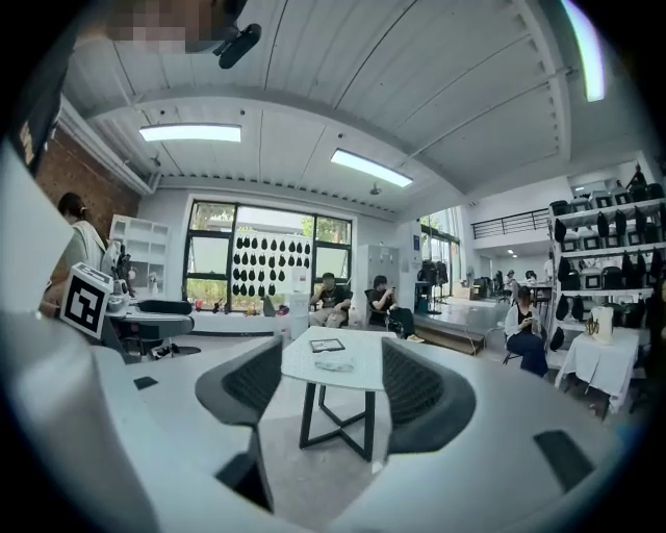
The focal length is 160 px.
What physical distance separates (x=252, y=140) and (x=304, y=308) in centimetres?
270.9

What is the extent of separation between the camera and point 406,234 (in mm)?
4232

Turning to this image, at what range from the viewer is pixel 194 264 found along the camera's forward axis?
8.137 ft

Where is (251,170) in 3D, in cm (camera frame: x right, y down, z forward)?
(-137.0, -154.5, 224.3)

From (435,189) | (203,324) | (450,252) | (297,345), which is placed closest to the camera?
(297,345)

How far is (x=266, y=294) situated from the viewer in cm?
301.1

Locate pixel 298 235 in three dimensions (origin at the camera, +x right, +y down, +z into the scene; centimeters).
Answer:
(-75.9, -57.6, 334.4)

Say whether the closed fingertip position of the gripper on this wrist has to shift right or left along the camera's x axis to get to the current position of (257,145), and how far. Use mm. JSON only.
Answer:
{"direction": "left", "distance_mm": 1007}

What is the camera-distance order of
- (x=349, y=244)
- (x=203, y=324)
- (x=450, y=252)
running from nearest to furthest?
(x=203, y=324) < (x=349, y=244) < (x=450, y=252)

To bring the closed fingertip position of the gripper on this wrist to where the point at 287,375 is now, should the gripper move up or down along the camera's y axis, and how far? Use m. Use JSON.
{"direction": "down", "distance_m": 0.455}

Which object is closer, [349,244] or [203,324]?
[203,324]

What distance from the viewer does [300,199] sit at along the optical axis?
115.90 inches

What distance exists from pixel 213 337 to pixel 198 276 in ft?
3.969

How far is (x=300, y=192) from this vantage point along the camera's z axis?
2943 mm

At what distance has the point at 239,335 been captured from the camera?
244.7 cm

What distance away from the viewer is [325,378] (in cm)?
59.9

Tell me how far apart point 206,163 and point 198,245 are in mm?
1534

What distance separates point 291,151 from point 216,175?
1552 mm

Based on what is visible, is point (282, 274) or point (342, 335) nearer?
point (342, 335)

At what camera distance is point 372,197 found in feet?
10.445

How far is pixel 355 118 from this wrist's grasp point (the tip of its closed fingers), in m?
2.035

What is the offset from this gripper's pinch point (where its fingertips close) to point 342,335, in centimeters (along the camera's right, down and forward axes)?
(8.1, 50.2, 101.4)

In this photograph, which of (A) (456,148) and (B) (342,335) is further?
(A) (456,148)

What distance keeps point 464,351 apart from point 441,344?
428mm

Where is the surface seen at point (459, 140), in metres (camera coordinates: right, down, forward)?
(1.594, -1.543, 1.348)

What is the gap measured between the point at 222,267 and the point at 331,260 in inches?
91.84

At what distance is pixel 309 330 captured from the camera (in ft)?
3.935
